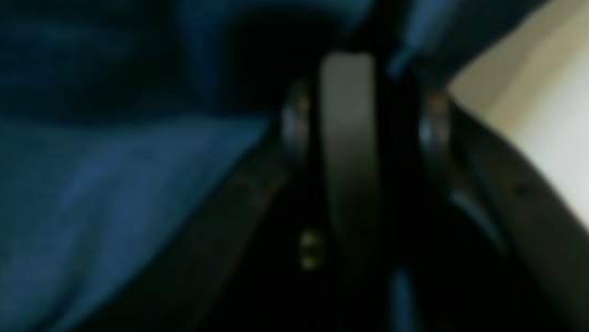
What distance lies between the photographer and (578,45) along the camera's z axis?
10.6 centimetres

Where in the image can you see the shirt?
[15, 27]

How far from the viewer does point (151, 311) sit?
0.216ft

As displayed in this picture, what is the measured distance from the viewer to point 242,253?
7.4 centimetres

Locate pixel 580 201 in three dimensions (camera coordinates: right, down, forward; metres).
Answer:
(0.054, 0.007, 0.105)

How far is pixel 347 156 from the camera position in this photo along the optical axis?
3.67 inches

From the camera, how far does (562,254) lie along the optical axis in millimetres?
67

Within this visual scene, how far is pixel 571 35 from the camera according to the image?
10.6cm

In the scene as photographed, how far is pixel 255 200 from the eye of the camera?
0.082 m

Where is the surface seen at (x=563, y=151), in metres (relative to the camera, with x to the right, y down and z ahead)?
(0.051, -0.003, 0.106)

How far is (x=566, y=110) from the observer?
106mm
